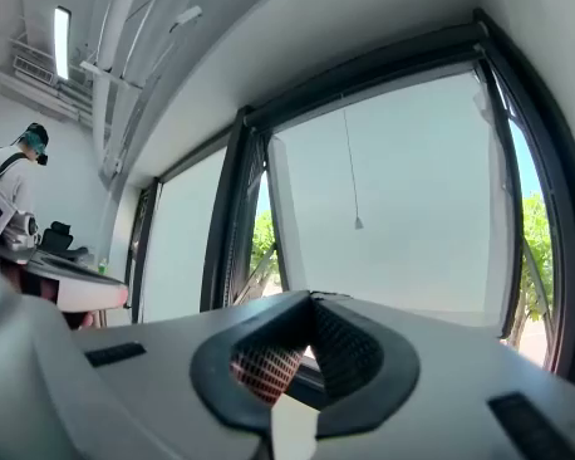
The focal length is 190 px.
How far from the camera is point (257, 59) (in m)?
0.484

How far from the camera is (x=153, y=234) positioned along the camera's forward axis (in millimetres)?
1773

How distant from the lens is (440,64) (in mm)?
273

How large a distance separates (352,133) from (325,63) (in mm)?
264

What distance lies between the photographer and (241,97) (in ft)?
2.209

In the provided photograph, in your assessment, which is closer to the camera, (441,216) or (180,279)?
(441,216)

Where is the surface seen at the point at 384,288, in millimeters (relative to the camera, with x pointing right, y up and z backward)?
(305, -196, -561)

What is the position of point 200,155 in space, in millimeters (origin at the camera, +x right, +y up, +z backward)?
(-564, 454, -1101)

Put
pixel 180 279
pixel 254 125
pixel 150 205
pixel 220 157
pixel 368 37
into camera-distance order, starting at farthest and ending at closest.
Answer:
pixel 150 205
pixel 180 279
pixel 220 157
pixel 254 125
pixel 368 37

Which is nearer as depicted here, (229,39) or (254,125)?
(229,39)

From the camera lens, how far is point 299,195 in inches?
28.07

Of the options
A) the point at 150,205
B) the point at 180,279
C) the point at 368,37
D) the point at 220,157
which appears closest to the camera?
the point at 368,37

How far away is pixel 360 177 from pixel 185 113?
88.7cm

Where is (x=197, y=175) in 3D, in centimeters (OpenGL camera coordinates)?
(-59.4, 33.9, -116.2)

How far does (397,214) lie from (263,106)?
616 mm

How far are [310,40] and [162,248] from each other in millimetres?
1755

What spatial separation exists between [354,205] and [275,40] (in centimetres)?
58.6

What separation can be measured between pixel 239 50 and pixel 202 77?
8.07 inches

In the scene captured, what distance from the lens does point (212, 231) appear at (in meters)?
0.670

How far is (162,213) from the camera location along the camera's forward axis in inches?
64.00

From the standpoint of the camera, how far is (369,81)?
38.9 centimetres

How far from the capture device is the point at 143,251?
1.759 m

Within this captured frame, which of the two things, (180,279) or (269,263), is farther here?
(180,279)
